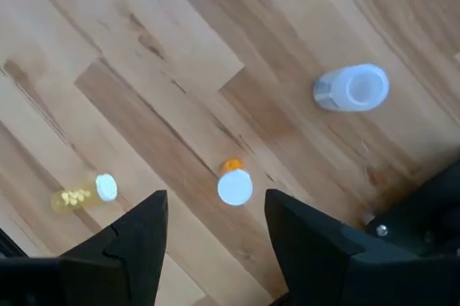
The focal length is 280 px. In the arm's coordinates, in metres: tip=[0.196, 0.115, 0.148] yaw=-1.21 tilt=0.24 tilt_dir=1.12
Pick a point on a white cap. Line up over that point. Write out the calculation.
White cap: pixel (236, 186)
Going straight down, the gripper lands at: (233, 142)
Gap right in the picture ~ 0.005 m
Gap up in the picture ~ -0.024 m
Picture right, in the arm's axes = (cos(yaw), sin(yaw)) = (cos(-1.21), sin(-1.21)) = (0.353, -0.936)
Picture up, in the arm's axes = (-sin(yaw), cos(yaw)) = (0.936, 0.353)
Move = gap right * picture right + gap up * picture up = 0.005 * (0.353, -0.936) + (-0.024) * (0.936, 0.353) = (-0.021, -0.013) m
Goal = tip + move = (0.196, 0.115) + (-0.021, -0.013) = (0.175, 0.102) m
Distance to move = sqrt((-0.021)**2 + (-0.013)**2) = 0.025 m
Lined up before the move (within 0.02 m)? 0.025 >= 0.02, so no
